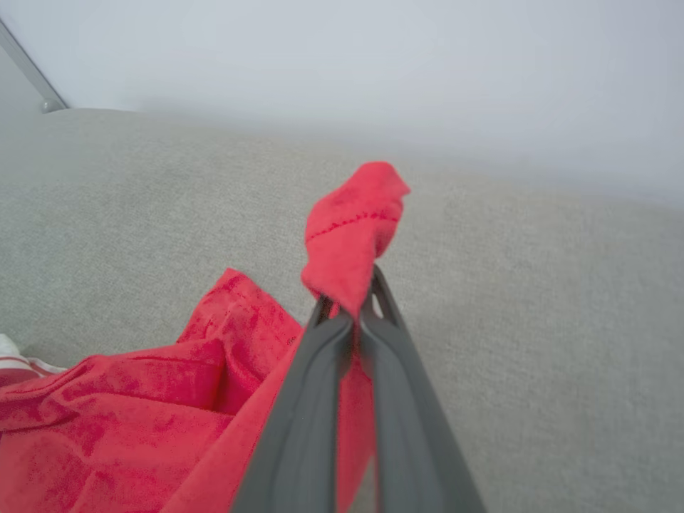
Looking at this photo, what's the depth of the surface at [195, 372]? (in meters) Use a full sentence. Measured from the camera, the surface at [195, 372] is 0.214m away.
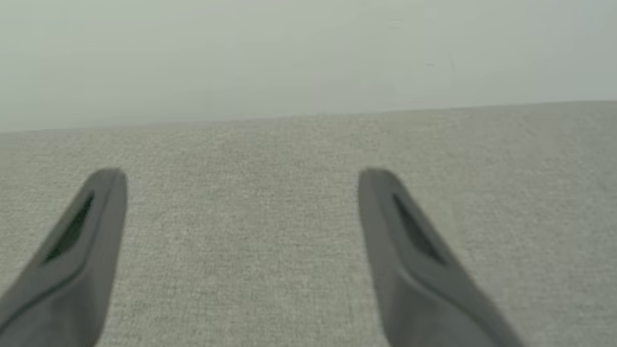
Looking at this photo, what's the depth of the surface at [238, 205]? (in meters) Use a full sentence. Measured from the camera, the surface at [238, 205] is 0.360m away.
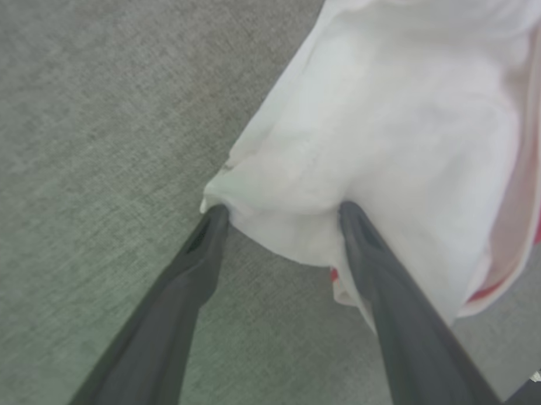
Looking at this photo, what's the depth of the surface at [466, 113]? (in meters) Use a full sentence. Measured from the camera, the surface at [466, 113] is 0.097m away.
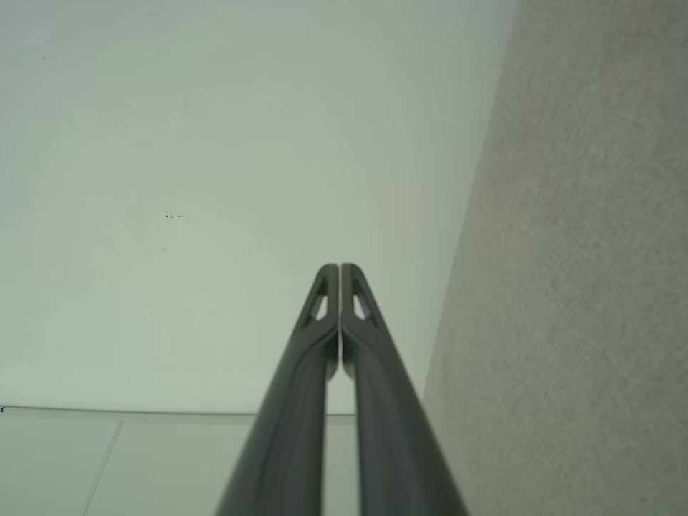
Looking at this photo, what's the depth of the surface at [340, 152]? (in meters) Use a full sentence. Measured from the camera, the surface at [340, 152] is 0.593m away.
